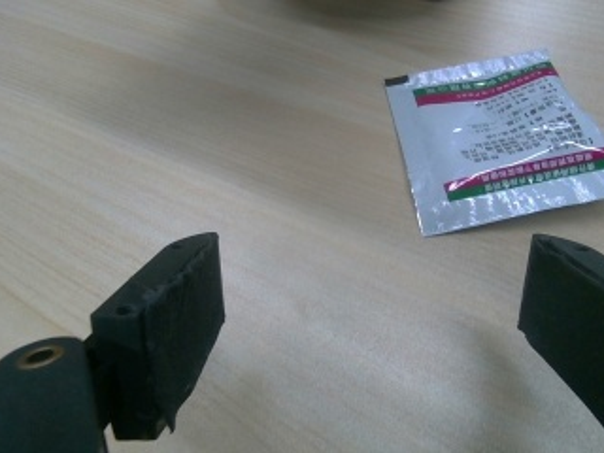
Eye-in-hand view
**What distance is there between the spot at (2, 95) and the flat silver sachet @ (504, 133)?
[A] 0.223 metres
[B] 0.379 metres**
[A] 0.223 metres

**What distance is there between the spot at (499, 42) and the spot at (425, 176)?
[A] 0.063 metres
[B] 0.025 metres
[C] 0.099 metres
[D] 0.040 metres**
[C] 0.099 metres

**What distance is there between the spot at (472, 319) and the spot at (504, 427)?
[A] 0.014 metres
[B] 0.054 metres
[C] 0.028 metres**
[C] 0.028 metres

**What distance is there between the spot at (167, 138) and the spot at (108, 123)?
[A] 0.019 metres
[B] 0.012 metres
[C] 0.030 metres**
[C] 0.030 metres

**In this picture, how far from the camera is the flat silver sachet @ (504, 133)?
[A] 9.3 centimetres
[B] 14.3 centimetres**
[B] 14.3 centimetres

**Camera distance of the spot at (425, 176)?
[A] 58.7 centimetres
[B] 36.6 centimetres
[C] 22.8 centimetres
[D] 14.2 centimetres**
[D] 14.2 centimetres

